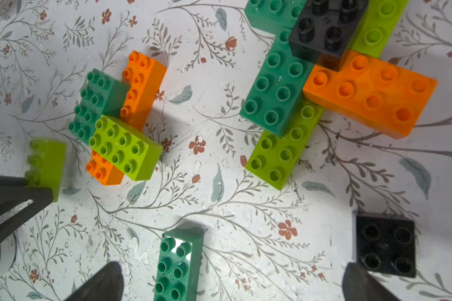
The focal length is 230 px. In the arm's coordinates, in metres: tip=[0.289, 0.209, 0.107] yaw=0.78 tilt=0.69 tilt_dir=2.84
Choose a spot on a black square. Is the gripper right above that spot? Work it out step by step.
Black square: at (385, 244)
Spot straight below the gripper: (277, 231)
Error right in the image ≈ 0.071 m
Error up in the image ≈ 0.002 m
Image right, in the arm's axes = (cos(yaw), sin(yaw)) = (cos(0.78), sin(0.78)) = (0.711, 0.703)
Image up, in the arm's axes = (-sin(yaw), cos(yaw)) = (-0.703, 0.711)
Move = error right · image right + error up · image up = 0.071 · (0.711, 0.703) + 0.002 · (-0.703, 0.711) = (0.049, 0.051) m
Target = tip + move = (0.289, 0.209) + (0.049, 0.051) = (0.338, 0.260) m
Distance to move = √(0.049² + 0.051²) = 0.071 m
Lined up (within 0.02 m)? 0.071 ≥ 0.02, so no
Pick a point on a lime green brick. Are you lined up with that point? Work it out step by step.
Lime green brick: at (123, 145)
Spot straight below the gripper: (277, 231)
Error right in the image ≈ -0.122 m
Error up in the image ≈ 0.066 m
Image right, in the arm's axes = (cos(yaw), sin(yaw)) = (cos(0.78), sin(0.78)) = (0.711, 0.703)
Image up, in the arm's axes = (-sin(yaw), cos(yaw)) = (-0.703, 0.711)
Move = error right · image right + error up · image up = -0.122 · (0.711, 0.703) + 0.066 · (-0.703, 0.711) = (-0.133, -0.039) m
Target = tip + move = (0.289, 0.209) + (-0.133, -0.039) = (0.156, 0.170) m
Distance to move = √((-0.133)² + (-0.039)²) = 0.139 m
Lined up (within 0.02 m)? 0.139 ≥ 0.02, so no
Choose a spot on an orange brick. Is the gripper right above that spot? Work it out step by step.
Orange brick: at (373, 92)
Spot straight below the gripper: (277, 231)
Error right in the image ≈ 0.067 m
Error up in the image ≈ 0.086 m
Image right, in the arm's axes = (cos(yaw), sin(yaw)) = (cos(0.78), sin(0.78)) = (0.711, 0.703)
Image up, in the arm's axes = (-sin(yaw), cos(yaw)) = (-0.703, 0.711)
Move = error right · image right + error up · image up = 0.067 · (0.711, 0.703) + 0.086 · (-0.703, 0.711) = (-0.013, 0.108) m
Target = tip + move = (0.289, 0.209) + (-0.013, 0.108) = (0.276, 0.317) m
Distance to move = √((-0.013)² + 0.108²) = 0.109 m
Lined up (within 0.02 m)? 0.109 ≥ 0.02, so no
